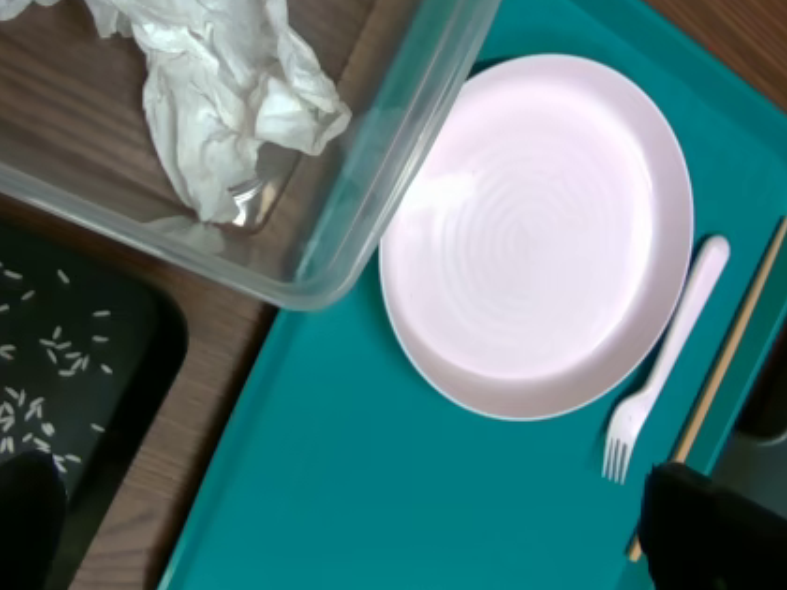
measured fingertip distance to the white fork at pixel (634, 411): 32.1 centimetres.
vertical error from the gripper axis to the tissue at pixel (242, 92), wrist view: Up by 2.6 centimetres.
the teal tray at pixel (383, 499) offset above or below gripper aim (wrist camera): Down by 18.3 centimetres.
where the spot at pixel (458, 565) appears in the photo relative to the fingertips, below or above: Below.
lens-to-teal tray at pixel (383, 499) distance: 32.8 centimetres.
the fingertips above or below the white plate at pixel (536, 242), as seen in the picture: Below.
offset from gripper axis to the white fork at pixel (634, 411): Right by 16.8 centimetres, then down by 16.4 centimetres.
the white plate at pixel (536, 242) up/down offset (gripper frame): Down by 5.9 centimetres.
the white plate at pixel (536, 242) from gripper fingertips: 25.6 centimetres.
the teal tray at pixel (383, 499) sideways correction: Right by 1.6 centimetres.
